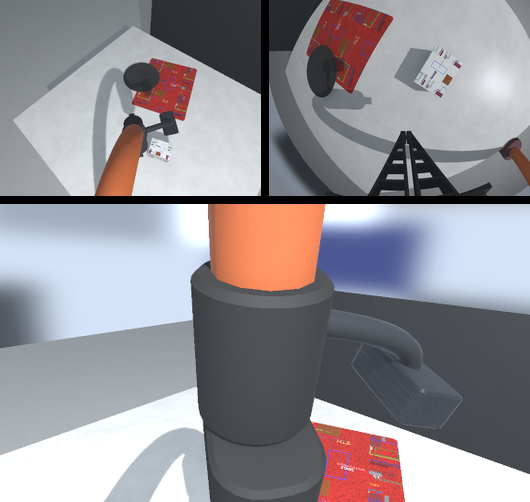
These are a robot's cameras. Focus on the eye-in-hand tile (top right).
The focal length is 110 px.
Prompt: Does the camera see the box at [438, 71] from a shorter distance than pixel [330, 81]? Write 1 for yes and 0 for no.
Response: 1

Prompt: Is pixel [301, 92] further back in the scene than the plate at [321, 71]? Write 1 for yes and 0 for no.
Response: 1

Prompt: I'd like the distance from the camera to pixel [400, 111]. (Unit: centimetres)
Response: 31 centimetres

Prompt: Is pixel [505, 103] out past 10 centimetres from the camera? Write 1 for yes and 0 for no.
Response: 1

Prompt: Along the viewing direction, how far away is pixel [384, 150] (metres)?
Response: 0.36 metres

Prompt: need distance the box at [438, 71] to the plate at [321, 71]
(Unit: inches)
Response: 15 inches

